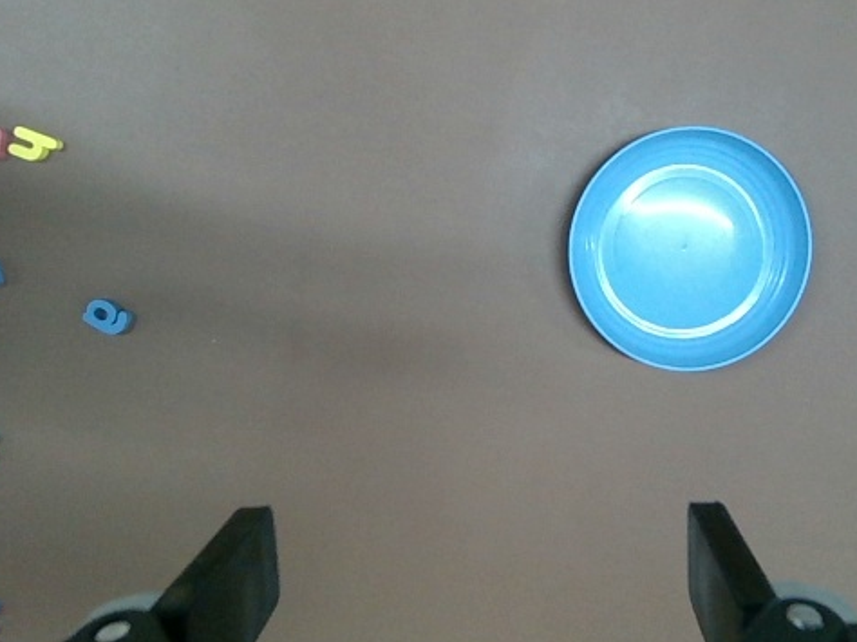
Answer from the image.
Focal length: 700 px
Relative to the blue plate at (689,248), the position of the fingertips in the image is lower.
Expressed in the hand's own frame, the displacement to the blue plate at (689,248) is 14.7 cm right, 2.0 cm up and 41.8 cm forward.
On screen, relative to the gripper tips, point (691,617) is lower.
